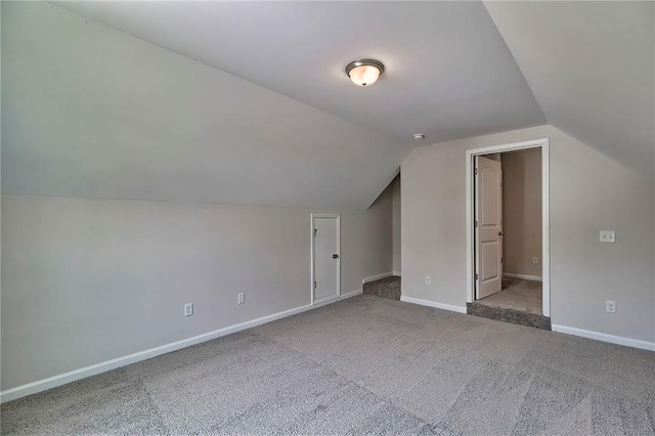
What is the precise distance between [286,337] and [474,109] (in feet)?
9.76

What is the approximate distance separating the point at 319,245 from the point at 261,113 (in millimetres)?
2190

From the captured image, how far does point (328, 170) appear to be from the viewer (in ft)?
12.6

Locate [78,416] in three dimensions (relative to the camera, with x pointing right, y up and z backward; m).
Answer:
(-1.60, -1.27, -1.97)

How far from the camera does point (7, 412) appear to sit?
2000 millimetres

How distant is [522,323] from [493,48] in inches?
120

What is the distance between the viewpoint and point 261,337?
3246 mm

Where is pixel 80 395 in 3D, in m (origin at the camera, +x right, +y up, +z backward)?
(-1.78, -1.28, -2.20)

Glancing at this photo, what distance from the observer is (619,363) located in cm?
260

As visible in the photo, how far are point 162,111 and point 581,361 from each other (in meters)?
4.00

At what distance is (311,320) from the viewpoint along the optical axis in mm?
3764

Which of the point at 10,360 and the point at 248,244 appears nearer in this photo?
the point at 10,360

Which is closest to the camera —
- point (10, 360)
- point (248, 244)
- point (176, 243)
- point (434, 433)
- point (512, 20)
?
point (512, 20)

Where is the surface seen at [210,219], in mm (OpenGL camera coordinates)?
(-1235, -16, -3227)

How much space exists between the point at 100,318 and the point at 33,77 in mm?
1827

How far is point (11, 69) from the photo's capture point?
1.68 meters

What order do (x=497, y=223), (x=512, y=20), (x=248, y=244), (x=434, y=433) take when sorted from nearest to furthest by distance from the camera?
(x=512, y=20) < (x=434, y=433) < (x=248, y=244) < (x=497, y=223)

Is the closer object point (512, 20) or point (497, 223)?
point (512, 20)

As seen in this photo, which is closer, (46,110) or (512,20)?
(512,20)

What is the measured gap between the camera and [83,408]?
2041 mm

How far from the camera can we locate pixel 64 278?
2.38 metres

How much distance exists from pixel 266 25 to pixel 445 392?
265 centimetres

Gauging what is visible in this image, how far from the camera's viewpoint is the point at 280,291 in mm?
3885
